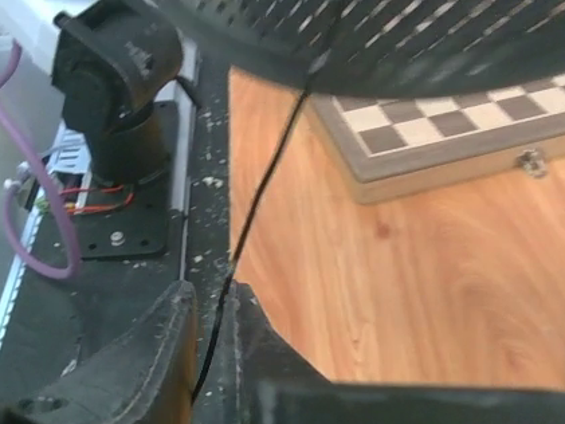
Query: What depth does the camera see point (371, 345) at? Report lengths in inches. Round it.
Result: About 14in.
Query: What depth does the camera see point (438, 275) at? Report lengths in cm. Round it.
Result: Its depth is about 41cm.
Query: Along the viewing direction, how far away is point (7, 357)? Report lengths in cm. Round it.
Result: The depth is 36cm.
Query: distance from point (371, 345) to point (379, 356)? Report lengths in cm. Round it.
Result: 1cm
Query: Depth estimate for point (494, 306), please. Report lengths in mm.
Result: 387mm.
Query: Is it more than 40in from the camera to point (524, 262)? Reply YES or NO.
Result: NO
